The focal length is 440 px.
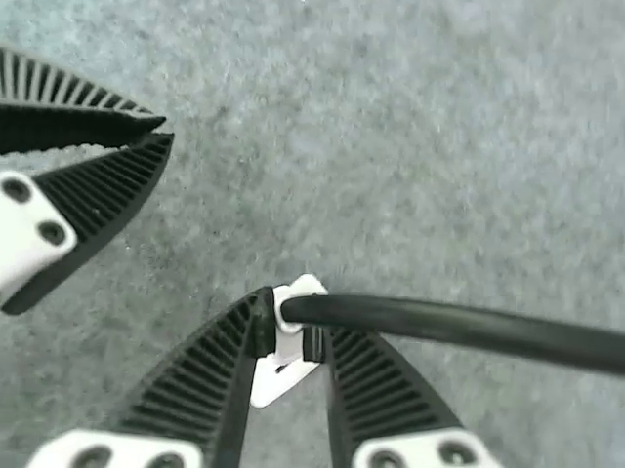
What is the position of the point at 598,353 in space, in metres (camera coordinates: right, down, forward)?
(0.039, 0.017, 0.062)

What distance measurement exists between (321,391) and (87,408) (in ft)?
0.300

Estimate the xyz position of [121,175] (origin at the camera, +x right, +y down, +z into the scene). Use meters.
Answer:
(-0.051, -0.015, 0.112)

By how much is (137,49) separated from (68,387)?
0.467 feet

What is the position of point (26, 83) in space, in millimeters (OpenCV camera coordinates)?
(-70, -36, 104)

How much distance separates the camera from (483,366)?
201 mm

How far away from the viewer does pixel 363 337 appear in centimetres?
10.6

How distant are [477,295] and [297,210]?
92 millimetres

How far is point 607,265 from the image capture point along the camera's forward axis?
219mm

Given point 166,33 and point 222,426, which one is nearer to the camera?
point 222,426

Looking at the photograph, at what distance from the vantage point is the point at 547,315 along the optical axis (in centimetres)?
21.0

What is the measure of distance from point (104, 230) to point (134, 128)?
45mm

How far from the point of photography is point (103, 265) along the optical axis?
177 mm

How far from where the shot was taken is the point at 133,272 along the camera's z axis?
7.05 inches

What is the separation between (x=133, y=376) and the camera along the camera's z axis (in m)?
0.174

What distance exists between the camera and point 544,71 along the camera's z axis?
0.228 m

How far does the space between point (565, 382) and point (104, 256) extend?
0.699 feet

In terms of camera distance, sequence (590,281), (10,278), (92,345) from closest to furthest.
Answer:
(10,278) < (92,345) < (590,281)

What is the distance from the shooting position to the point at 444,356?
0.649ft

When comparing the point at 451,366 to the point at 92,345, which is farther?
the point at 451,366

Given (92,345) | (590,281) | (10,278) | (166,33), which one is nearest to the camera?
(10,278)

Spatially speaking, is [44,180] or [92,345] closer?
[44,180]

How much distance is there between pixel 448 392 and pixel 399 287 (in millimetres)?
51
